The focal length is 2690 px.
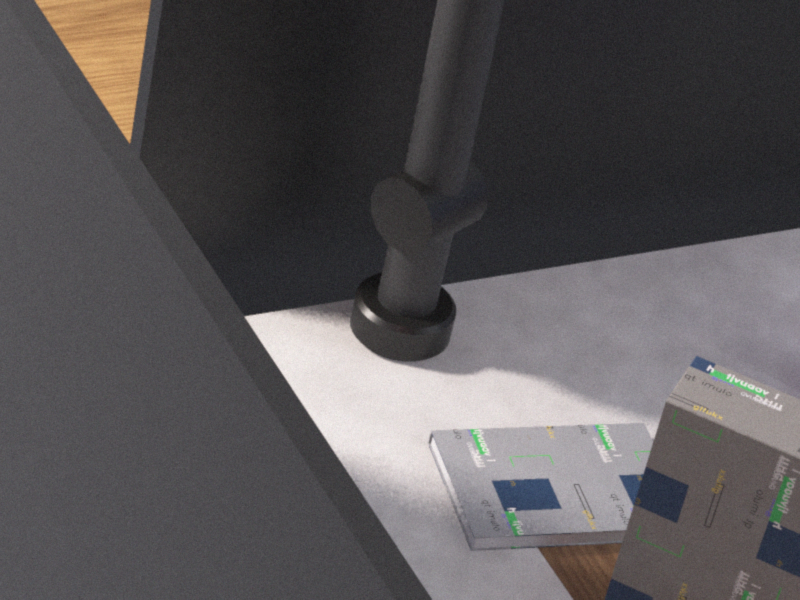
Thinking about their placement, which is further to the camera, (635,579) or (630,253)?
(630,253)

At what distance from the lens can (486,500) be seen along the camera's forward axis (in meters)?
2.047

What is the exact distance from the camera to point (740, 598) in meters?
1.911

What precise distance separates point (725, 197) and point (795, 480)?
2.227ft

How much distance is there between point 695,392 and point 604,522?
218 mm

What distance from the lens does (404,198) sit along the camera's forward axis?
2.106 metres

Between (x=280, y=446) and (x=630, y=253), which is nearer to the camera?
(x=280, y=446)

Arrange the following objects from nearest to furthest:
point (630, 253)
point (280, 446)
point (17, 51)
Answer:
point (280, 446) → point (17, 51) → point (630, 253)

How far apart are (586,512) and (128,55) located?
1.129 metres

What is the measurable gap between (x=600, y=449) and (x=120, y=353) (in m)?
0.497

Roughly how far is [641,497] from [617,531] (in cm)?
15.0

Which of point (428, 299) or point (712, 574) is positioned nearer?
point (712, 574)

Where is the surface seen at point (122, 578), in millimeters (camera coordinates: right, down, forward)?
(-188, 189, 1826)

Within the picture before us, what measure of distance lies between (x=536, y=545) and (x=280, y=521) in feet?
1.615

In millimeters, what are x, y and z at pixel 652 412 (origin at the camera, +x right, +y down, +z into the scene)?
(206, 92, 2193)

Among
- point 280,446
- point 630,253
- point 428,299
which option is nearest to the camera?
point 280,446

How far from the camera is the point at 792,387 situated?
2255mm

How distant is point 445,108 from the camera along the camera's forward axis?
2.060m

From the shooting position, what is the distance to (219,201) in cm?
219.9

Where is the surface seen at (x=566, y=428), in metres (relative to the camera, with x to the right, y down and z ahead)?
(0.132, 0.102, 2.134)

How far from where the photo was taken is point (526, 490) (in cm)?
206.4

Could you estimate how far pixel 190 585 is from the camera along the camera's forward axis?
171.8 cm

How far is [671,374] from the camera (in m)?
2.239
